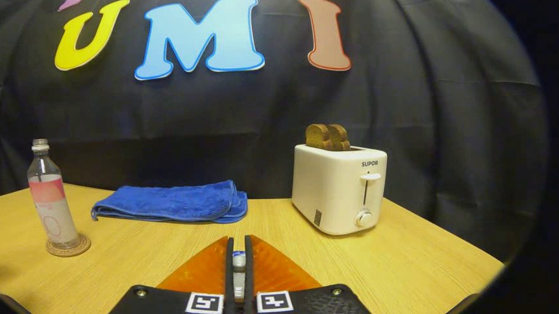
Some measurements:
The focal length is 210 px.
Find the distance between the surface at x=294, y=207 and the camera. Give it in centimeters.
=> 49.6 cm.
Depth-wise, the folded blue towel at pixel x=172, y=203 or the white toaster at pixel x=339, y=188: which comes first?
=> The white toaster.
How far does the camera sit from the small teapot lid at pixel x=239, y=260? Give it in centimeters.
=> 10.9 cm.
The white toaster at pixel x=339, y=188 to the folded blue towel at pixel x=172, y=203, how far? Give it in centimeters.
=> 34.3 cm.
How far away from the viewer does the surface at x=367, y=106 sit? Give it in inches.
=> 23.0 in.
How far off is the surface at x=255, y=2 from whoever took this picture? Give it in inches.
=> 18.3 in.
